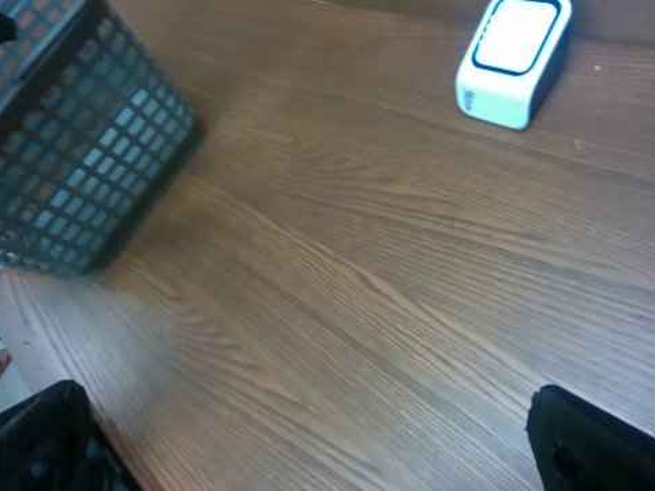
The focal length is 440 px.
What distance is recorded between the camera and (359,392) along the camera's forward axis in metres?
0.47

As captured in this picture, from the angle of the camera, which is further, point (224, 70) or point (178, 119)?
point (224, 70)

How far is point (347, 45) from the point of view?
702mm

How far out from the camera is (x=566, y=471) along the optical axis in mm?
83

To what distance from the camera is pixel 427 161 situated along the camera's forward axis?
0.55 metres

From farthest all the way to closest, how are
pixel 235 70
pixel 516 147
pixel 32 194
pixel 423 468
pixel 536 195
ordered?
pixel 235 70, pixel 32 194, pixel 516 147, pixel 536 195, pixel 423 468

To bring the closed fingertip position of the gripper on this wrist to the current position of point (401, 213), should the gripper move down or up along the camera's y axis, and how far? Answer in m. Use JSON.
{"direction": "up", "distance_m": 0.073}

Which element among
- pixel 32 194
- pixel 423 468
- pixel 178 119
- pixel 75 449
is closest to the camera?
pixel 75 449

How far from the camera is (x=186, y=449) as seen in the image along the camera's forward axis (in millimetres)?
527

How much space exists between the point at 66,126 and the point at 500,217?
1.797 ft

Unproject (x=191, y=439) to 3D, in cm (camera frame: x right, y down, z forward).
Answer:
(-16.4, 23.5, 53.1)

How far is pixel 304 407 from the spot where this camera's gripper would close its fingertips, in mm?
419

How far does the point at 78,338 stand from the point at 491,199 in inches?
25.15

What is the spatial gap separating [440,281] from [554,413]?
402 mm

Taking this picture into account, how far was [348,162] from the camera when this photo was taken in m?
0.60

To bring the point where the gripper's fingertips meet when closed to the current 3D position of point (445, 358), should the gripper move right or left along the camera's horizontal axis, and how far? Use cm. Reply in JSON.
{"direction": "right", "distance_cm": 12.1}

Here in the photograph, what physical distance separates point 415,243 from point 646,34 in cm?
33.8

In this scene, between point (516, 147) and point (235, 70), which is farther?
point (235, 70)

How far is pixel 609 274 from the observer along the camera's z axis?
0.41 metres

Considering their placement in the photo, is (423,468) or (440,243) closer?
(423,468)

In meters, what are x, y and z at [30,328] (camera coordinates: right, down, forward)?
(-0.511, 0.142, 0.748)

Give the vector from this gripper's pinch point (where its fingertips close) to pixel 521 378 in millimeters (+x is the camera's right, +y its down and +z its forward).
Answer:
(182, 89, 316)

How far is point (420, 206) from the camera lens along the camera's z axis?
0.53 metres

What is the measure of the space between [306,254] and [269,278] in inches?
2.32

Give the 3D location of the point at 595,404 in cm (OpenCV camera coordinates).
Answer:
(22.9, 13.6, 38.0)

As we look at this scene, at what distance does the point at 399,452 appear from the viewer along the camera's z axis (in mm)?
429

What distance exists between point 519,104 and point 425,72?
6.91 inches
